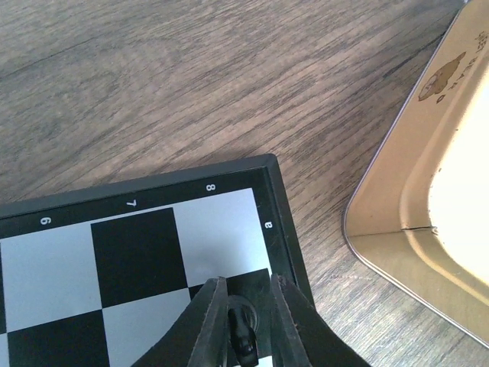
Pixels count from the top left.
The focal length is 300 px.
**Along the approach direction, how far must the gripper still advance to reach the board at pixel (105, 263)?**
around 17 millimetres

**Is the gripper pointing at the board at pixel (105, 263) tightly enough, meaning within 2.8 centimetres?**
nope

